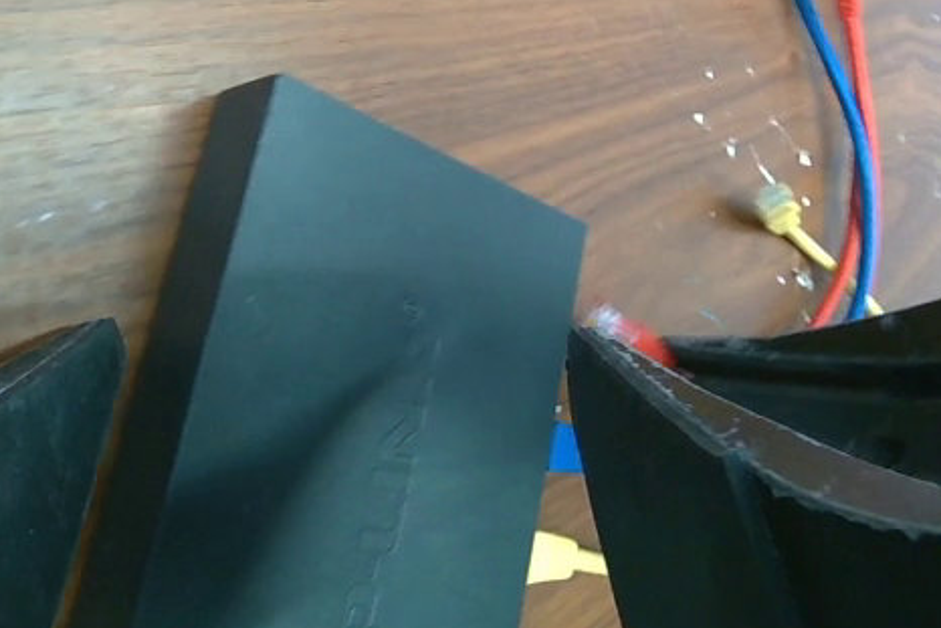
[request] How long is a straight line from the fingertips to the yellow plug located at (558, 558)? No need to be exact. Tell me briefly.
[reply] Approximately 0.11 m.
